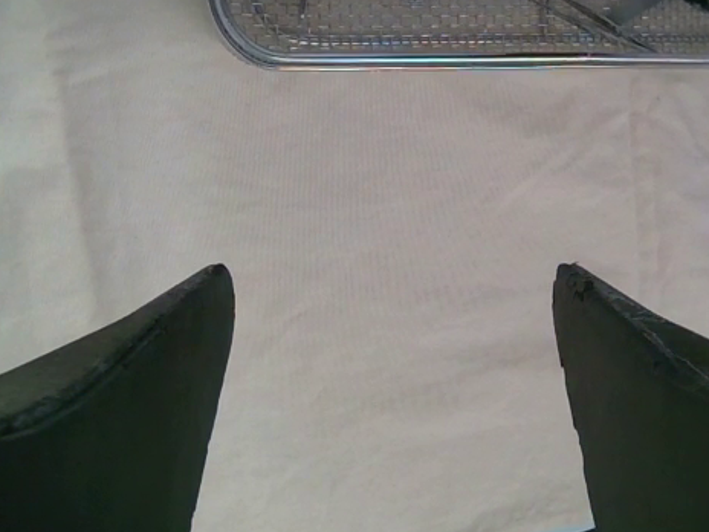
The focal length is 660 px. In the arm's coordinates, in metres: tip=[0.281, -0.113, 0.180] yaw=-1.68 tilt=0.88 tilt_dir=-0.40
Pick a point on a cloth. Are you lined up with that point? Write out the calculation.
Cloth: at (25, 152)
Where the gripper would land if it went straight down: (278, 223)
Gap right in the image ≈ -0.104 m
Gap up in the image ≈ 0.034 m
Image right, in the arm's axes = (cos(yaw), sin(yaw)) = (cos(-1.68), sin(-1.68)) = (-0.109, -0.994)
Image up, in the arm's axes = (-sin(yaw), cos(yaw)) = (0.994, -0.109)
Move = gap right × image right + gap up × image up = -0.104 × (-0.109, -0.994) + 0.034 × (0.994, -0.109) = (0.045, 0.100) m
Target = tip + move = (0.281, -0.113) + (0.045, 0.100) = (0.326, -0.013) m
Length of the move = √(0.045² + 0.100²) = 0.110 m
Lined up (within 0.02 m)? 0.110 ≥ 0.02, so no
